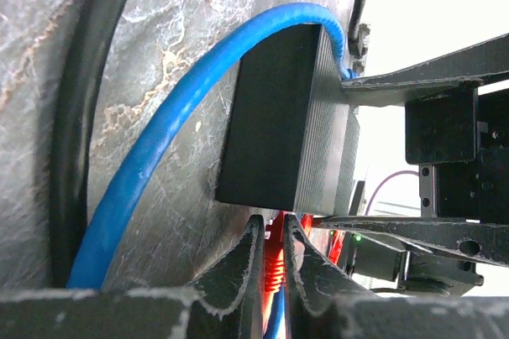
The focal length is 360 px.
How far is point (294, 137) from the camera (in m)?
0.120
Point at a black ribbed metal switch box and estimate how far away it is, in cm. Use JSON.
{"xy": [289, 155], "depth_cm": 12.0}
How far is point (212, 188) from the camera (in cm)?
12.7
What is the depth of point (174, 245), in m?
0.110
